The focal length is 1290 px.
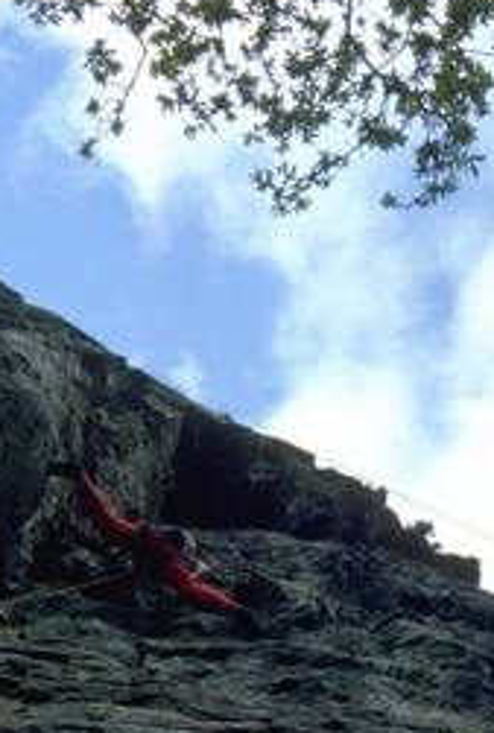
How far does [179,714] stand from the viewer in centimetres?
1018

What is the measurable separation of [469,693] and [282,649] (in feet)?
6.01

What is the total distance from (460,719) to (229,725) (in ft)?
7.73

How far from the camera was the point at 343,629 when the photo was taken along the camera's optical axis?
534 inches

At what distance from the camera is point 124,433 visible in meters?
16.1

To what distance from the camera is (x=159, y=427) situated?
16843 millimetres

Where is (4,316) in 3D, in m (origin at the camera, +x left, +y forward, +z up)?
(2.76, 14.75, 0.57)

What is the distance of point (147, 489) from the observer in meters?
16.4

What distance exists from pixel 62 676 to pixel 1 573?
2.57 m

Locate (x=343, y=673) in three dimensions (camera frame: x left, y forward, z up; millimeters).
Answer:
(-893, 11717, -2799)

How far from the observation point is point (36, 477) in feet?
43.8

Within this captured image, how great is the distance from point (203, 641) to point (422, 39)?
606 centimetres

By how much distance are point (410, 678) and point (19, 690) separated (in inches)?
159

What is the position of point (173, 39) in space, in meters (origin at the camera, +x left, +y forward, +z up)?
(0.73, 12.96, 3.10)

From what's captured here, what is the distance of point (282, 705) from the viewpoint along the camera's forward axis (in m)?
10.7

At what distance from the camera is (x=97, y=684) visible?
35.0 ft

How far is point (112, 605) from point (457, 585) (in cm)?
559

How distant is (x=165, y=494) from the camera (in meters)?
17.4
